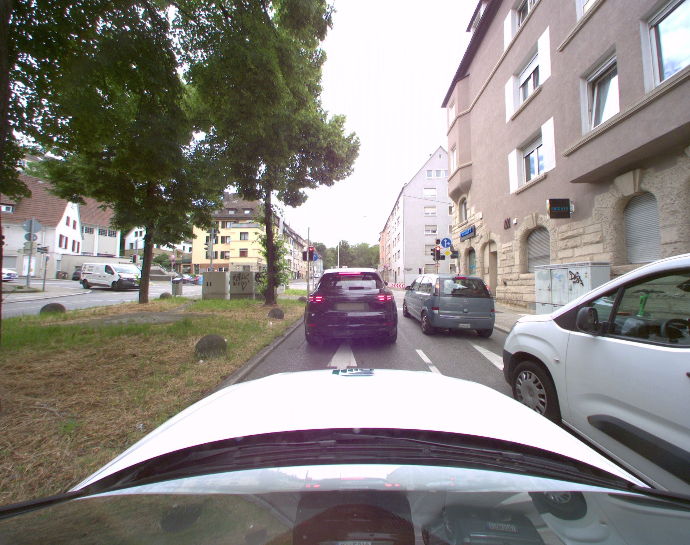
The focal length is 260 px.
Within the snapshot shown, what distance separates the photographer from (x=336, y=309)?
4.71m

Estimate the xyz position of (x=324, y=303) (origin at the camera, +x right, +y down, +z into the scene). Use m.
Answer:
(-0.50, 0.62, 5.05)

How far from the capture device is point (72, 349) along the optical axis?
13.3 feet

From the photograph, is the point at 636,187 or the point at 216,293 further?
the point at 216,293

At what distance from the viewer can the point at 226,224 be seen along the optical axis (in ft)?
168

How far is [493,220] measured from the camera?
12729mm

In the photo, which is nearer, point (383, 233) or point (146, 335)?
point (146, 335)

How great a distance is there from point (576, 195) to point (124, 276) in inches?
1008

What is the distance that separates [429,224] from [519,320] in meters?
35.3

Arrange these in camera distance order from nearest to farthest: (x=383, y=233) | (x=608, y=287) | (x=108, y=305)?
(x=608, y=287) < (x=108, y=305) < (x=383, y=233)

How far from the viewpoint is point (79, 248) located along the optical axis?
38227mm

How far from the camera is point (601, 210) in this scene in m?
7.10

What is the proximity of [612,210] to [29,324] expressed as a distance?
14615 mm

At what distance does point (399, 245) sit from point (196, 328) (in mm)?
37720

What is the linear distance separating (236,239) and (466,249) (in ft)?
139

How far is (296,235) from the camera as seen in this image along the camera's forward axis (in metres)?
78.3

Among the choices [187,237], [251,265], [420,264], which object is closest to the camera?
[187,237]

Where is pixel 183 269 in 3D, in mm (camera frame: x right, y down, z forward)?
(-32008, -267, 49692)

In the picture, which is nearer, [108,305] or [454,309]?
[454,309]

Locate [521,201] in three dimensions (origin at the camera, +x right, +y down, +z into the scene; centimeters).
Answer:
(703, -283, 1060)

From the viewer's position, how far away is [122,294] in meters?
16.2

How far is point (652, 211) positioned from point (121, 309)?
1554 centimetres

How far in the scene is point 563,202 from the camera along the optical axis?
8.03 m
